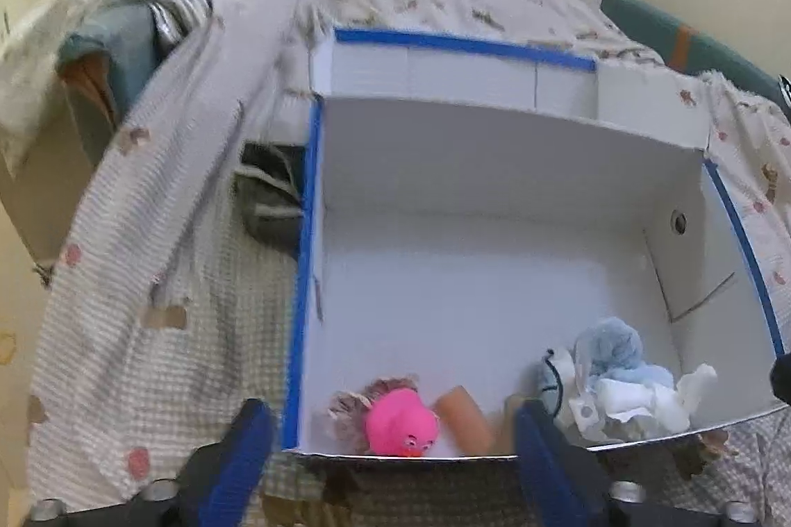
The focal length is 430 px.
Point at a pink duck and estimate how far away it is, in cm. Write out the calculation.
Location: (399, 428)
Endpoints: (364, 422), (438, 422)
Size in pixels = 438 − 364 = 74 px
Real size ≈ 4.6 cm
Depth = focal length × real size / size in pixels = 430 × 4.6 / 74 = 26.7 cm
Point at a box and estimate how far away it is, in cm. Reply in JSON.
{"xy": [496, 199], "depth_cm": 36.6}
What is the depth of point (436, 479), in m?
0.267
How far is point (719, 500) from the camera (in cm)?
23.3
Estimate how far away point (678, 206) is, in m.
0.344
